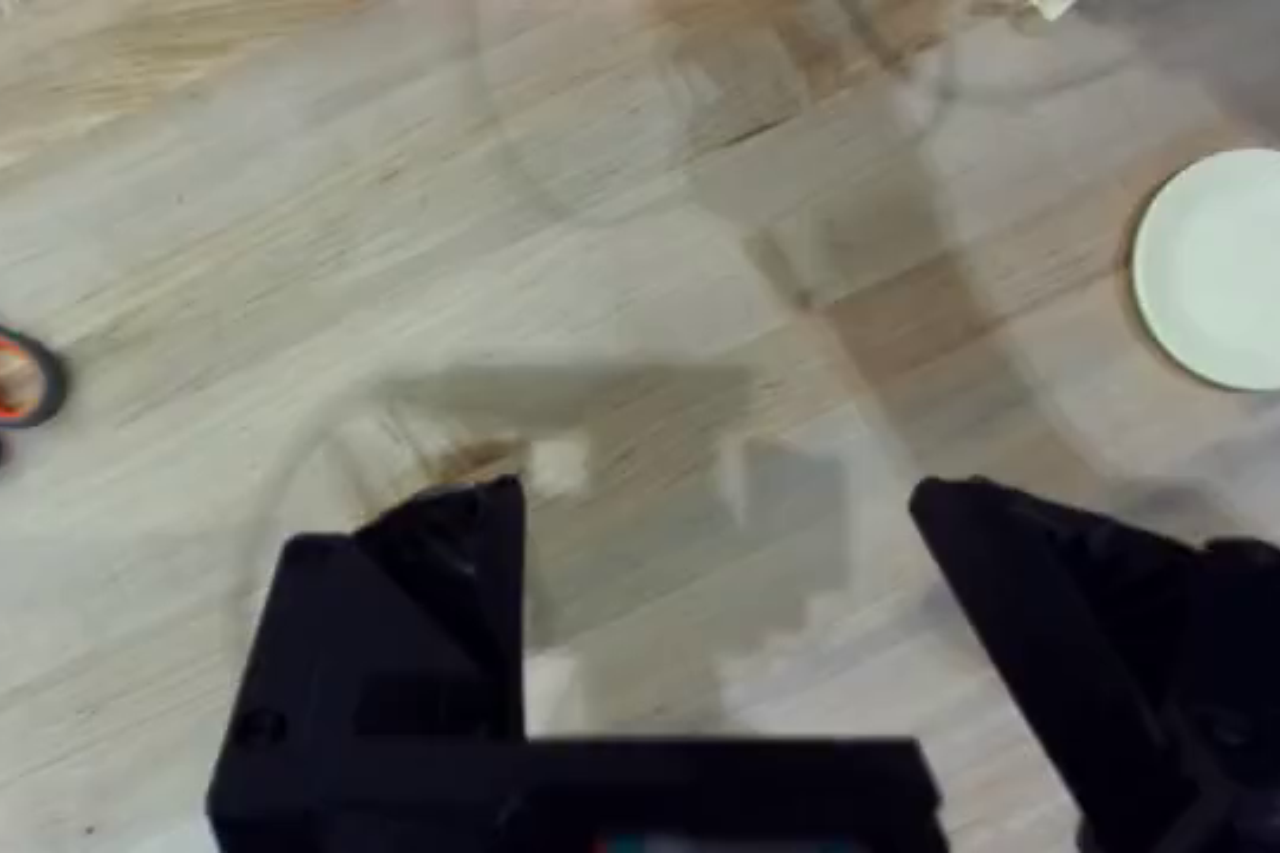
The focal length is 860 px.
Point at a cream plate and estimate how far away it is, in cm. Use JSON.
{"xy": [1219, 268], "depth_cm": 40.8}
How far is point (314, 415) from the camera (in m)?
0.41
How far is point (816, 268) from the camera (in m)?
0.41
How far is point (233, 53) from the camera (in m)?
0.42
